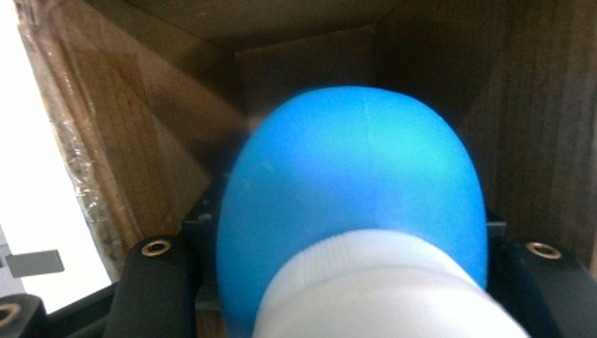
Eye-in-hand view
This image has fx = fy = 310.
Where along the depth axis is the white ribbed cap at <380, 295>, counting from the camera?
5cm
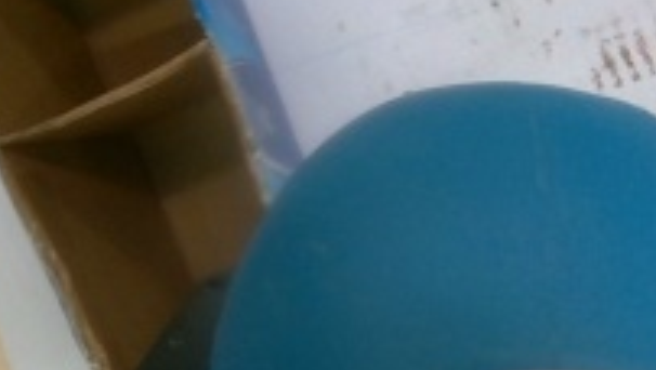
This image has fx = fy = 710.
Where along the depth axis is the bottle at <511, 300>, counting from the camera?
7cm
